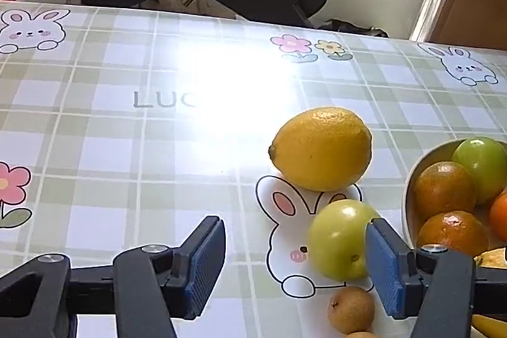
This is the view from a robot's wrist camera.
(1) Relative to the green apple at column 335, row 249, is steering to the left a move away from or toward it?
Solution: away from
(2) If a horizontal line swept down the image from its top edge, which would it touch first, the green apple or the lemon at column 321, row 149?
Solution: the lemon
